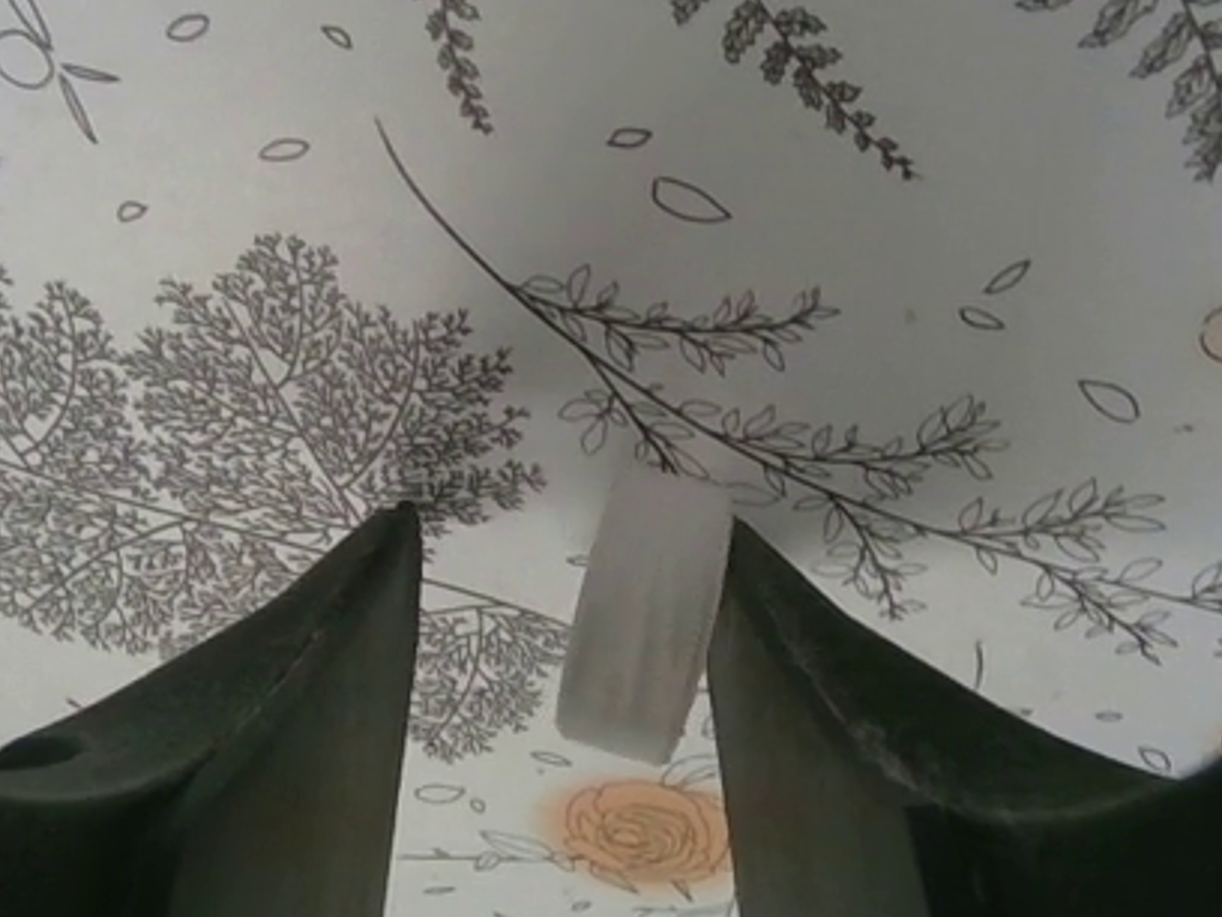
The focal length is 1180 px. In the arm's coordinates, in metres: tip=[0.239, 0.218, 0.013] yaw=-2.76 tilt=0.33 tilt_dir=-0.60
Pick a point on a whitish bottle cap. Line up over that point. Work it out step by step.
Whitish bottle cap: pixel (648, 603)
Going straight down, the gripper lands at: (562, 524)
Gap right in the picture ≈ 0.013 m
Gap up in the picture ≈ 0.003 m
Picture right, in the arm's axes = (cos(yaw), sin(yaw)) = (cos(-2.76), sin(-2.76)) = (-0.928, -0.372)
Picture up, in the arm's axes = (-sin(yaw), cos(yaw)) = (0.372, -0.928)
Move = gap right × picture right + gap up × picture up = 0.013 × (-0.928, -0.372) + 0.003 × (0.372, -0.928) = (-0.011, -0.008) m
Goal = tip + move = (0.239, 0.218) + (-0.011, -0.008) = (0.228, 0.210) m
Distance to move = √((-0.011)² + (-0.008)²) = 0.014 m
Lined up before the move (within 0.02 m)? 0.014 < 0.02, so yes
